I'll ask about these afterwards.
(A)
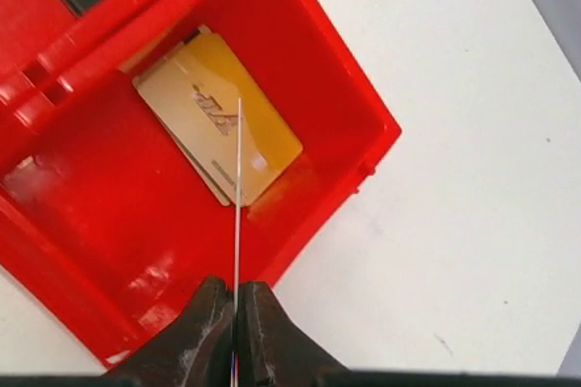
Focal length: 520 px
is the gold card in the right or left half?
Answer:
left
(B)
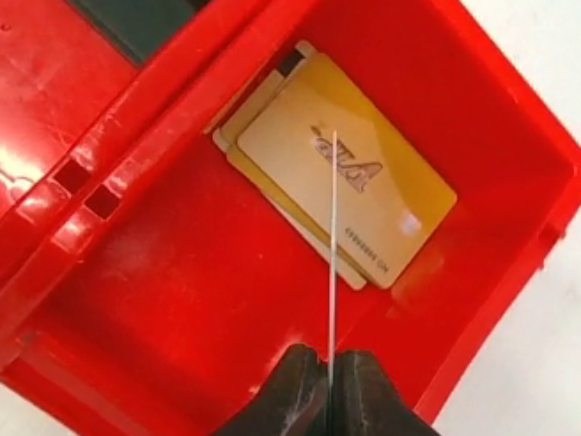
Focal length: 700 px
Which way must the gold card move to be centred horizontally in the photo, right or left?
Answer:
left
